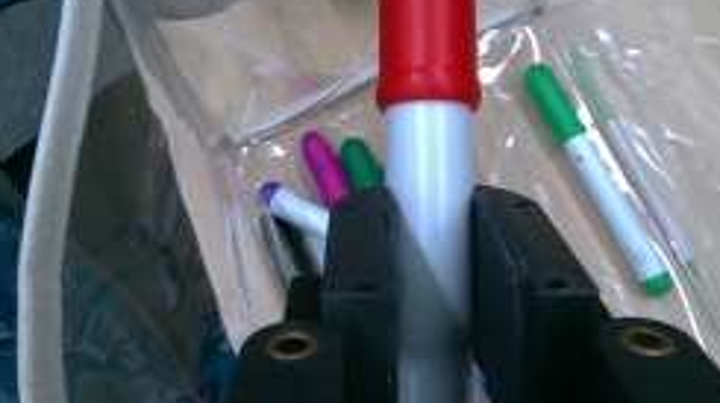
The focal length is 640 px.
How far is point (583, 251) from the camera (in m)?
0.329
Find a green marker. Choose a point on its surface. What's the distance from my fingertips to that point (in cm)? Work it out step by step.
Where the fingertips would meet: pixel (425, 231), depth ~ 11.2 cm
Green marker: pixel (598, 172), depth ~ 32.6 cm
Forward = object depth - fingertip depth = 32.6 - 11.2 = 21.4 cm
Right of the fingertips ~ 10.5 cm
Down from the fingertips ~ -1.8 cm
Distance = sqrt(forward**2 + right**2 + down**2) = sqrt(21.4**2 + 10.5**2 + (-1.8)**2) = 23.9 cm
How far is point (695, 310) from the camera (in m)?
0.319
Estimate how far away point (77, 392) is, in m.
0.313
